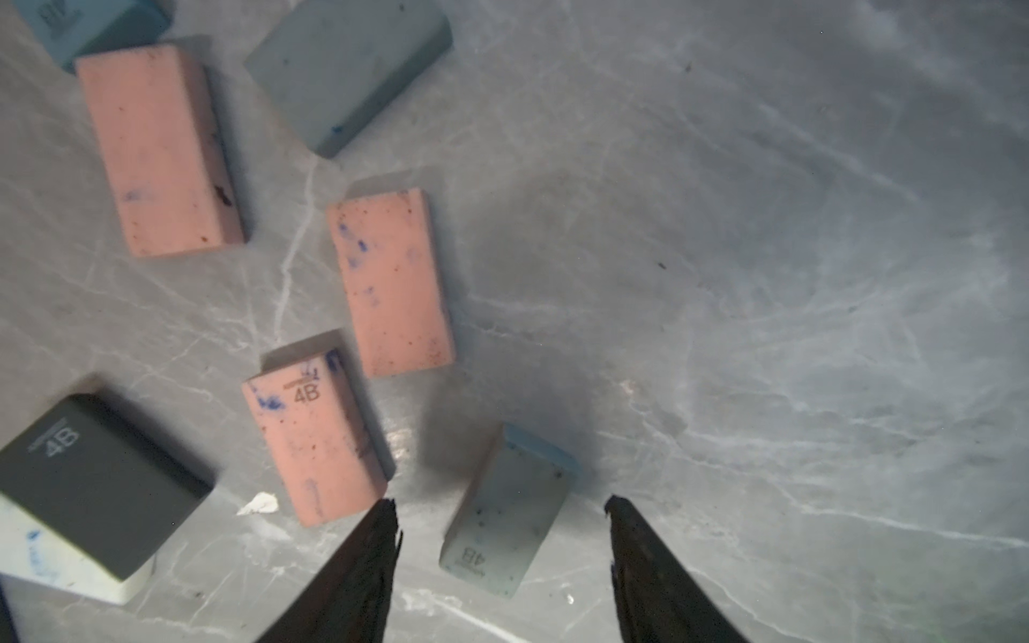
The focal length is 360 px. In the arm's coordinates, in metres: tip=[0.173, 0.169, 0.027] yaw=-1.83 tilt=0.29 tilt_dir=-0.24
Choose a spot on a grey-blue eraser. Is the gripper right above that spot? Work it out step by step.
Grey-blue eraser: pixel (507, 514)
Going straight down, the gripper lands at: (505, 494)
Error right in the image ≈ 0.001 m
Error up in the image ≈ -0.007 m
Image right, in the arm's axes = (cos(yaw), sin(yaw)) = (cos(-1.83), sin(-1.83)) = (-0.256, -0.967)
Image up, in the arm's axes = (-sin(yaw), cos(yaw)) = (0.967, -0.256)
Move = error right × image right + error up × image up = 0.001 × (-0.256, -0.967) + (-0.007) × (0.967, -0.256) = (-0.007, 0.001) m
Target = tip + move = (0.173, 0.169) + (-0.007, 0.001) = (0.166, 0.170) m
Distance to move = √((-0.007)² + 0.001²) = 0.007 m
Lined up (within 0.02 m)? 0.007 < 0.02, so yes
